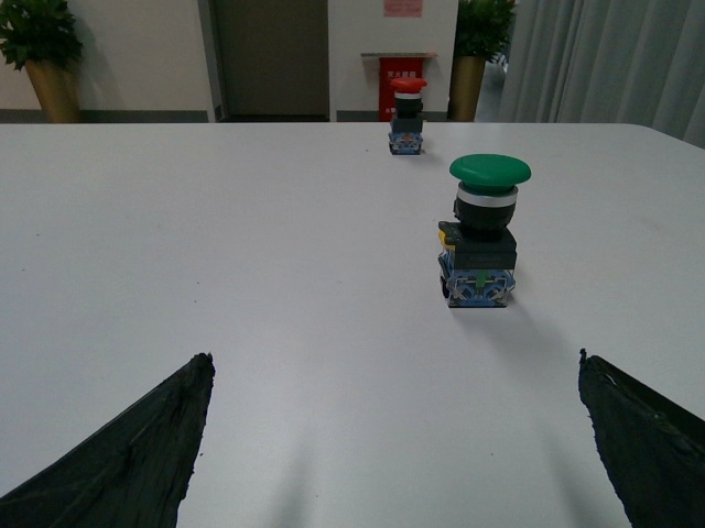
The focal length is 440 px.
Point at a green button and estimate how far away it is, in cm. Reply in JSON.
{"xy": [486, 173], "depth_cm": 20.3}
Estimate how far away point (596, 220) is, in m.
0.352
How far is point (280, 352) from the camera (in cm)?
21.9
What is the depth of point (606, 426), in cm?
8.9
